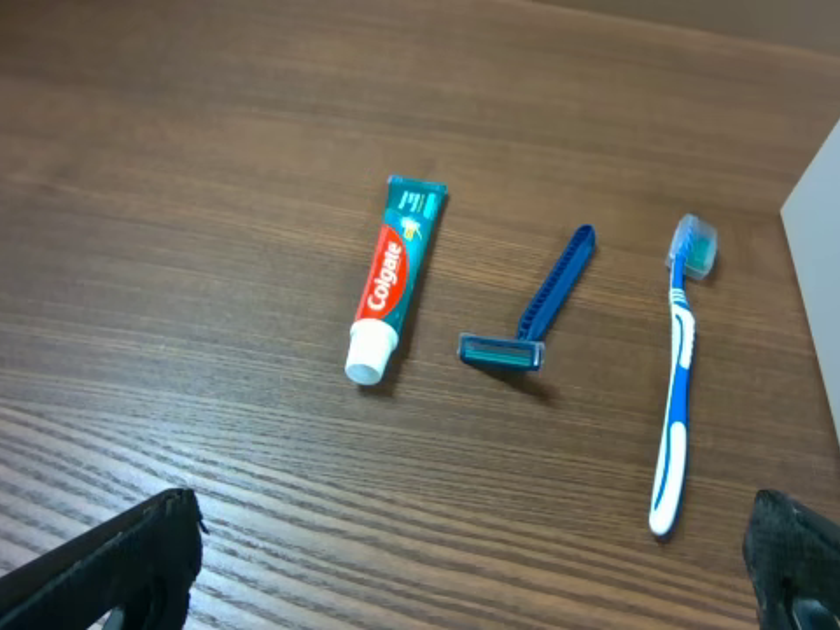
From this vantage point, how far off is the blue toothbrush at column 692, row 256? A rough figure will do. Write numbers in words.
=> thirty-one centimetres
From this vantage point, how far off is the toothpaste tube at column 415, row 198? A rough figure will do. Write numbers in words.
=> thirty-two centimetres
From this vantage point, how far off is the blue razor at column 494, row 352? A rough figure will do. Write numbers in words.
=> twenty-six centimetres
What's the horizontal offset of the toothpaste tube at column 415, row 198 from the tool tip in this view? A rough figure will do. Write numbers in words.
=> four centimetres left
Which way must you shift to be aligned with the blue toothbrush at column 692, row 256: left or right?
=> right
